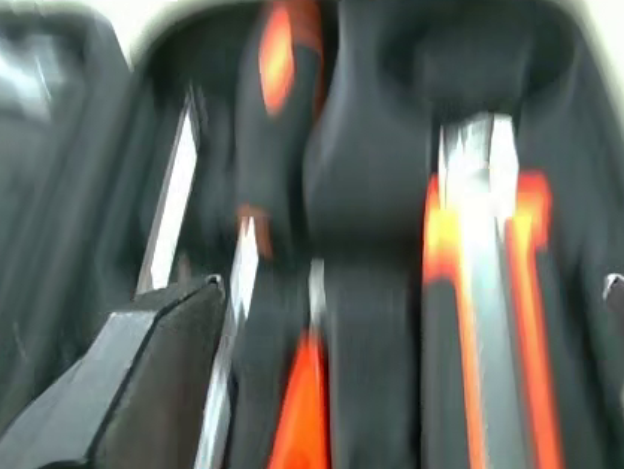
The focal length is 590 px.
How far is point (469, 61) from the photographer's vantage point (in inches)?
7.09

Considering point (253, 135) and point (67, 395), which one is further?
point (253, 135)

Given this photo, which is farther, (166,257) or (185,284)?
(166,257)

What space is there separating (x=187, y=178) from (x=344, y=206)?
4.7cm

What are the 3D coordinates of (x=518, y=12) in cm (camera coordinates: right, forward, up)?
(6.5, 18.4, 7.0)

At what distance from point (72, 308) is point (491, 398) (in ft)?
0.34

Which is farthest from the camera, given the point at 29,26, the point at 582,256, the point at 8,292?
the point at 29,26

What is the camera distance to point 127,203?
171 millimetres

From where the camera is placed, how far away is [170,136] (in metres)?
0.18

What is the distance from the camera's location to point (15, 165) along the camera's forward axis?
0.18 meters

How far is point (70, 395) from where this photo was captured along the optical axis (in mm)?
66

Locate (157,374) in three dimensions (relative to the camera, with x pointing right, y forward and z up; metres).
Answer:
(-0.019, 0.073, -0.017)

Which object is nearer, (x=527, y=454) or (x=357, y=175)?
(x=527, y=454)

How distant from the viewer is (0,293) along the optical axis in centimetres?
15.2

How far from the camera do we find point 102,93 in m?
0.19

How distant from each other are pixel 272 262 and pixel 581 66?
3.97 inches

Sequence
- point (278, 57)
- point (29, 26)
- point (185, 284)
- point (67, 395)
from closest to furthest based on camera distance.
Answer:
point (67, 395), point (185, 284), point (278, 57), point (29, 26)

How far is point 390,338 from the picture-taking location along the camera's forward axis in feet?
0.44

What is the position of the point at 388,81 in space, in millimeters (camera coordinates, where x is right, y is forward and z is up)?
(23, 176, 45)

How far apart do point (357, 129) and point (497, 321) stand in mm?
70

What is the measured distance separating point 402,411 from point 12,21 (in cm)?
19.2

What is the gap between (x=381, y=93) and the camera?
0.565 ft

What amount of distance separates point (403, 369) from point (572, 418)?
0.121ft
